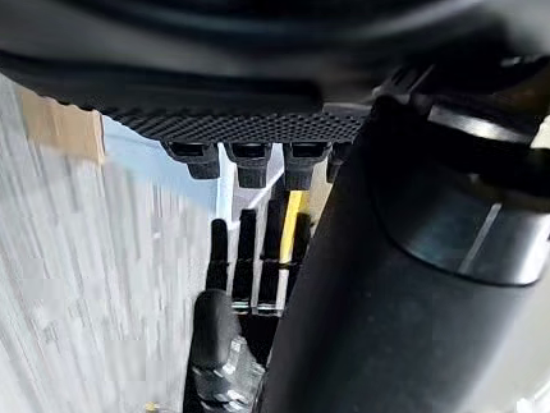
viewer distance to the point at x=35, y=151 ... 90.6 cm.
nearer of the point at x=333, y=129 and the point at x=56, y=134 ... The point at x=333, y=129.
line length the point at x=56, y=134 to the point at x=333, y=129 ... 90.6 cm.
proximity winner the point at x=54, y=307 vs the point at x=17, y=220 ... The point at x=17, y=220.
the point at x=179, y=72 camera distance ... 5.8 cm.
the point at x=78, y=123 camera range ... 81.4 cm.
